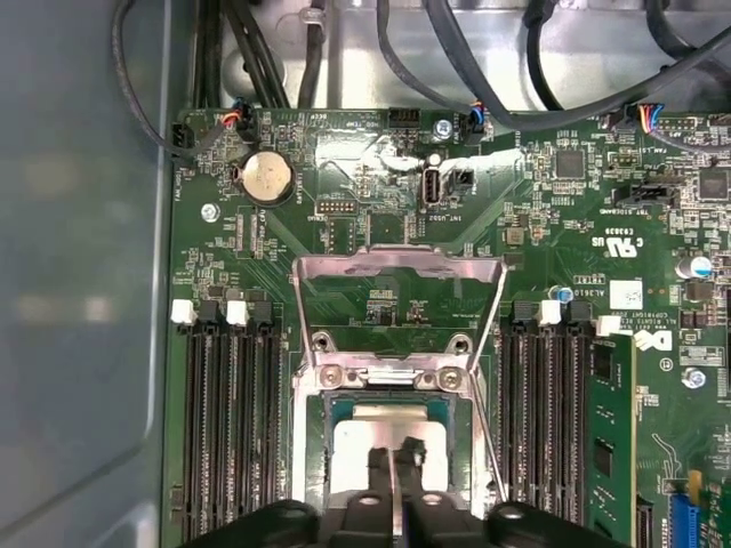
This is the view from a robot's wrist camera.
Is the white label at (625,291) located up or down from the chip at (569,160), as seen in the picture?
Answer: down
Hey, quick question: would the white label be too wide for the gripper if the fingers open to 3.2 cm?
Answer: No
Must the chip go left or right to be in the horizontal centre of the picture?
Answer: left
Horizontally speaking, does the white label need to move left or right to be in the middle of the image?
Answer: left
